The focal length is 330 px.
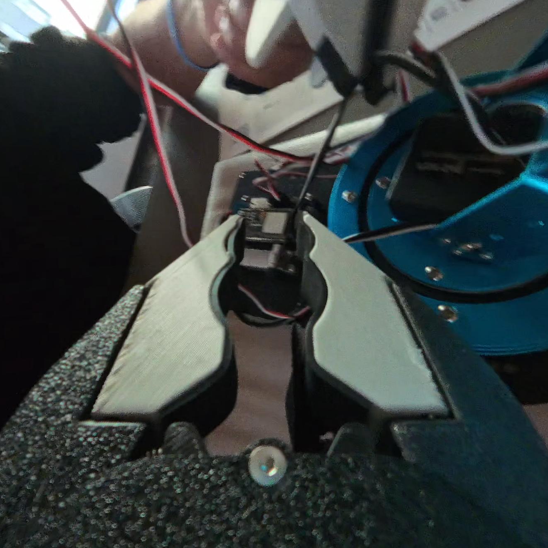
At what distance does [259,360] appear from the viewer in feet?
0.850

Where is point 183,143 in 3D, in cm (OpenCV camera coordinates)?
(-11.4, -16.7, 41.1)

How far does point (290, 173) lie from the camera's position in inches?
11.12

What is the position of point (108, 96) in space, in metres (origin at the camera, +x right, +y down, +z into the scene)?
(-0.182, -0.197, 0.354)

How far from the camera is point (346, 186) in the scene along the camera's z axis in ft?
0.552

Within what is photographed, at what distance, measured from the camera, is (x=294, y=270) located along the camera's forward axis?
238 mm

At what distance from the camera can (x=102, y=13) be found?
75.89 inches

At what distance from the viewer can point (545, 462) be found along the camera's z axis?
0.191 feet

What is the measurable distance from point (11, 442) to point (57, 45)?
413 millimetres

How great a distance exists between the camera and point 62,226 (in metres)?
0.355

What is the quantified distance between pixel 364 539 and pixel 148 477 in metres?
0.031

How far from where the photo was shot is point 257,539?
47mm

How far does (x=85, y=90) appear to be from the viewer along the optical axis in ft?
1.119

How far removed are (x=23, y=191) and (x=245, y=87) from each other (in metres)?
0.264

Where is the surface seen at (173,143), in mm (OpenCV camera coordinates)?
(-125, -164, 404)

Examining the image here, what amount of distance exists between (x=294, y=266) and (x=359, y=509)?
0.634 ft
